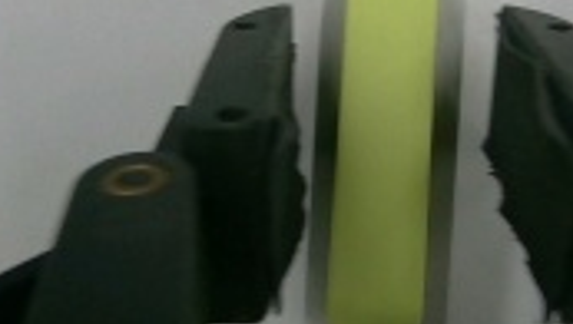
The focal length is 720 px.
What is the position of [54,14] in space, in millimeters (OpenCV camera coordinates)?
(-36, -23, 113)

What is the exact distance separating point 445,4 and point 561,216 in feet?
0.149

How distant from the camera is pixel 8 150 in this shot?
0.112 m

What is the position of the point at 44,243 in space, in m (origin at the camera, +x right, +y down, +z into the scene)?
(-0.035, 0.012, 0.110)

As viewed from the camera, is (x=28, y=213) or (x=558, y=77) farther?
(x=28, y=213)

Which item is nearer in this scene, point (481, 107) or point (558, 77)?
point (558, 77)

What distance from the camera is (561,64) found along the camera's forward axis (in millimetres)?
78

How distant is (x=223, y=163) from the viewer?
2.72 inches

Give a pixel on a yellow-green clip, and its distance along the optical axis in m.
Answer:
(385, 130), 0.089 m

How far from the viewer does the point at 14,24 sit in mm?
113

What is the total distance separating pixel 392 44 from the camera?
3.50 inches

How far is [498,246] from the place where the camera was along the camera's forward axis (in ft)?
0.345

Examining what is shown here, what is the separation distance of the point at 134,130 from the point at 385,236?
0.042 meters

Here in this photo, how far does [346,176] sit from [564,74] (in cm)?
3.0

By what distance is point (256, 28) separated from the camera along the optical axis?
0.088 m

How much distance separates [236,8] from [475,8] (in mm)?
37

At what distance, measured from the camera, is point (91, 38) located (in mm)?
112
